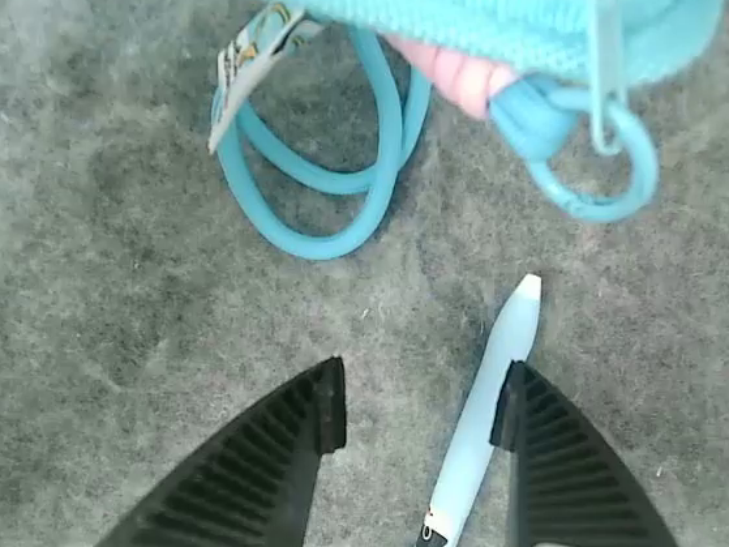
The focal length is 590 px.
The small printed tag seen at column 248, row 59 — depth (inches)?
5.3

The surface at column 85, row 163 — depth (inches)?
6.2

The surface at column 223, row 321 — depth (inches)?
6.3

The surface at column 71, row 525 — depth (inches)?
6.7

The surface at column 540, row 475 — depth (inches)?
3.7

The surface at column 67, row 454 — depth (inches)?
6.6

